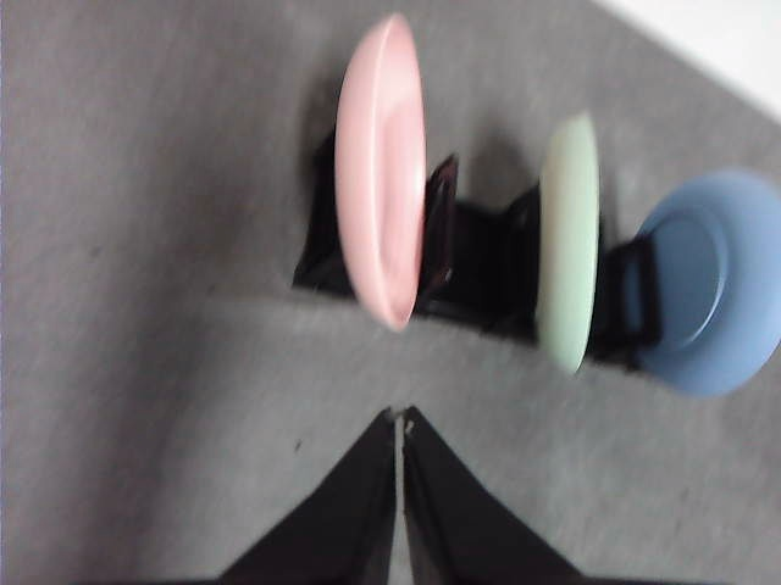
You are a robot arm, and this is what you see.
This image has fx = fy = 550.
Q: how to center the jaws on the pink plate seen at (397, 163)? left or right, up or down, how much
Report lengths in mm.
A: Left: 3 mm, up: 19 mm
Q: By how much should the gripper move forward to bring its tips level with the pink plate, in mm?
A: 301 mm
